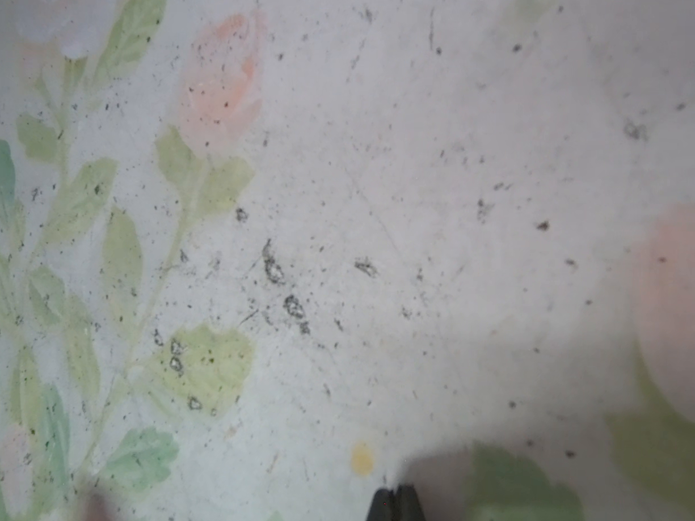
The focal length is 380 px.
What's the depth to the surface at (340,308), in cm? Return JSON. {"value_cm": 11.0}
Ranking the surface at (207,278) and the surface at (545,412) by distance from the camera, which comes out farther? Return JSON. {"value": "surface at (207,278)"}
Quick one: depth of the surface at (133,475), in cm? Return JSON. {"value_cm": 14.9}
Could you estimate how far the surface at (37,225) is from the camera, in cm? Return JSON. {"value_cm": 20.6}
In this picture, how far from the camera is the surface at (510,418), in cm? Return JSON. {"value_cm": 8.2}
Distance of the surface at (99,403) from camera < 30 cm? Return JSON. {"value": true}
